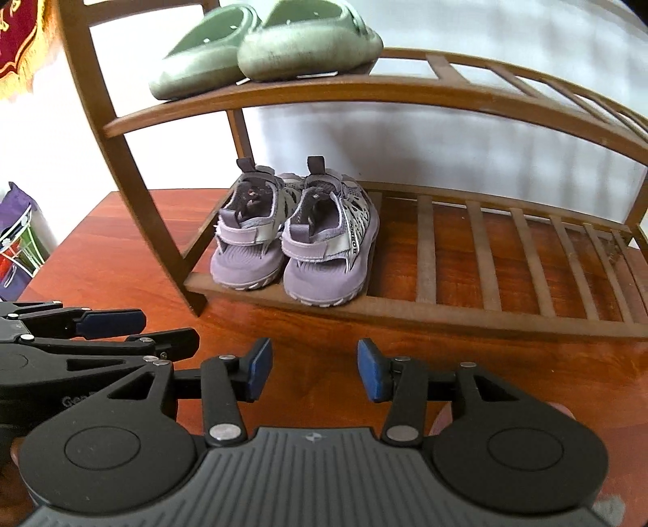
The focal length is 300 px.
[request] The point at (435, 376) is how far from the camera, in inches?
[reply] Estimated at 3.3 inches.
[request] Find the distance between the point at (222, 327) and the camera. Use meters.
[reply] It's about 0.340 meters away.
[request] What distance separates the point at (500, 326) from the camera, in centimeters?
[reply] Around 23.9 centimeters.
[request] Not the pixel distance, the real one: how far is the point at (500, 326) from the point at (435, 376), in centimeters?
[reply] The distance is about 20.8 centimeters.
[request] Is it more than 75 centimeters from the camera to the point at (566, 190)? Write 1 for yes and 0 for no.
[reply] 0
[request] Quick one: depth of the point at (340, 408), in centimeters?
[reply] Maybe 26.3 centimeters.
